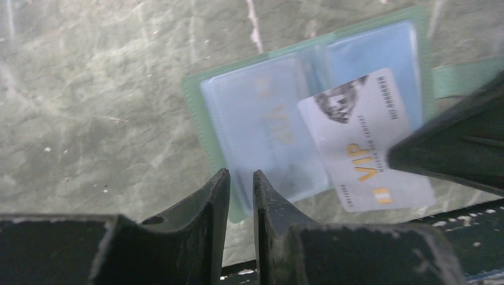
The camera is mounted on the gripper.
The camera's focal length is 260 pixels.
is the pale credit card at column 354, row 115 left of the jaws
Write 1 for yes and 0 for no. 0
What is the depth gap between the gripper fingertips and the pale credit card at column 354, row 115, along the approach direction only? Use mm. 29 millimetres
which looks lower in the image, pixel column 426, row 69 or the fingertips the fingertips
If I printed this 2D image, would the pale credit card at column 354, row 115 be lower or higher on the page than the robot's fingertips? higher
